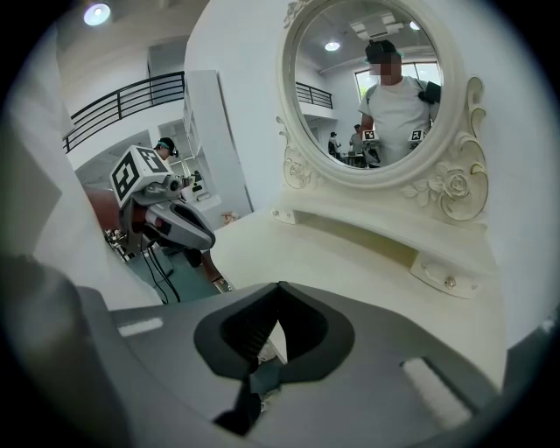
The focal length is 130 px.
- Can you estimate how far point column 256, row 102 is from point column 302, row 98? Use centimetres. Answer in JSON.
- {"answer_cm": 32.3}
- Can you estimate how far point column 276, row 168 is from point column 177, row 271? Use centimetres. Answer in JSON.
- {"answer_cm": 193.9}
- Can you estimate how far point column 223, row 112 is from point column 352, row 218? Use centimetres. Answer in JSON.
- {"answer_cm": 123.2}
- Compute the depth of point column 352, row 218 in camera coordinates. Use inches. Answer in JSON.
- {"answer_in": 12.5}
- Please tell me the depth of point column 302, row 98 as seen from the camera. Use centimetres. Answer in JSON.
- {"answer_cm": 39.2}
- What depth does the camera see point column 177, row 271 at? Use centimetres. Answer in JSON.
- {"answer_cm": 153.0}
